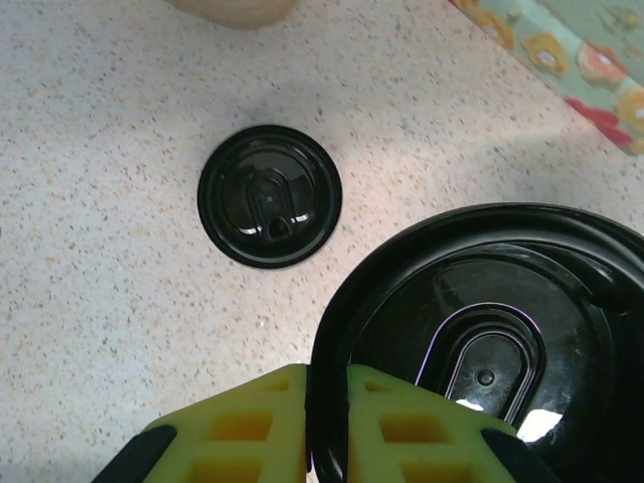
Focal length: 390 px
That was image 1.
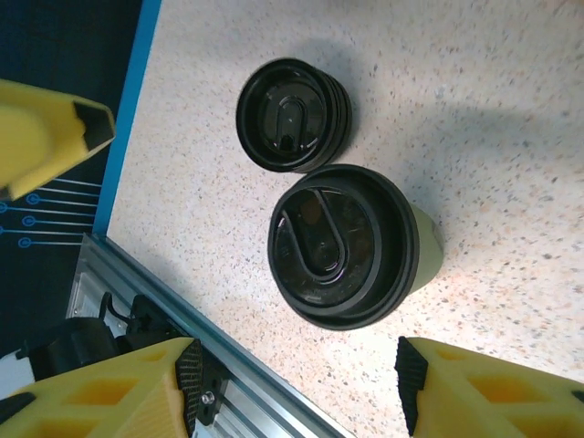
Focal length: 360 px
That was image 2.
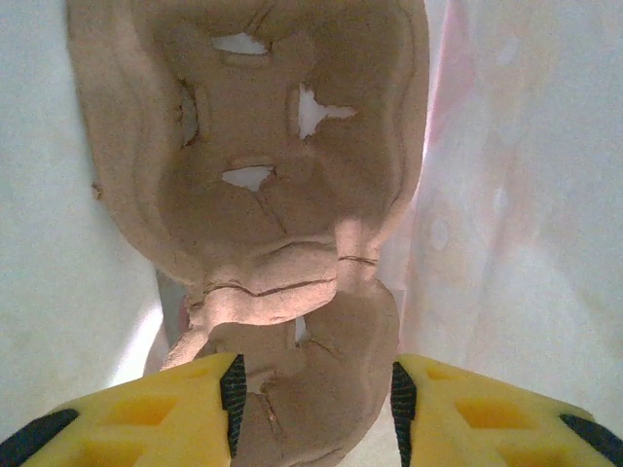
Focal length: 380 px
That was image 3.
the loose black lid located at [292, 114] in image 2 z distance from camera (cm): 30.1
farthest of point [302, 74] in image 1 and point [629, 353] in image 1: point [302, 74] in image 1
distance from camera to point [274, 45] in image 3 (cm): 13.7
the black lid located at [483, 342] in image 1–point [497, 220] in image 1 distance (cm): 4.2
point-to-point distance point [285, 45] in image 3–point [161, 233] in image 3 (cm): 8.1
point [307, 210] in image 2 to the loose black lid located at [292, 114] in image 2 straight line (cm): 14.1
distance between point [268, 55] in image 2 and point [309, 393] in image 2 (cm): 34.5
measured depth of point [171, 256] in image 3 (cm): 12.0
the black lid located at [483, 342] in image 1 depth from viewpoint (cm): 10.8
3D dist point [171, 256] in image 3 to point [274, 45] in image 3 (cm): 8.4
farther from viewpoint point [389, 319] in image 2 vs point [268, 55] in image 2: point [268, 55] in image 2
